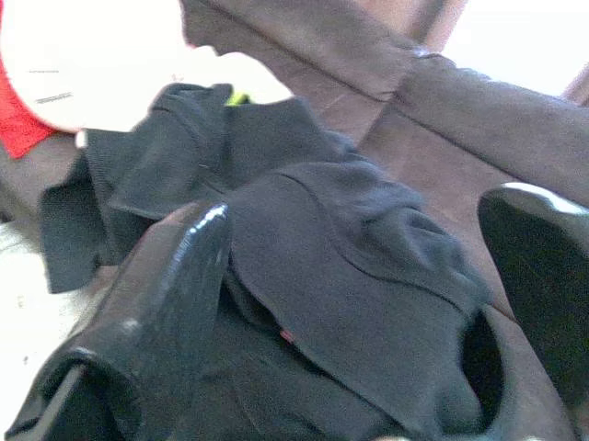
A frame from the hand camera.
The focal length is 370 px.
Q: In terms of distance to the camera, which is greater: pixel (x=189, y=142) or pixel (x=334, y=99)?
A: Pixel (x=334, y=99)
Q: what depth is pixel (x=226, y=209) at
A: 4 inches
Q: Is pixel (x=383, y=54) nearer the camera than pixel (x=364, y=198), or is it the reverse?
A: Pixel (x=364, y=198)
Q: What is the distance between the camera and pixel (x=510, y=258)?
A: 3 inches
Q: Tell me how far it is between pixel (x=364, y=198) and pixel (x=383, y=54).
A: 36 inches
Q: What is the distance between the camera and pixel (x=20, y=292)?
A: 37 inches
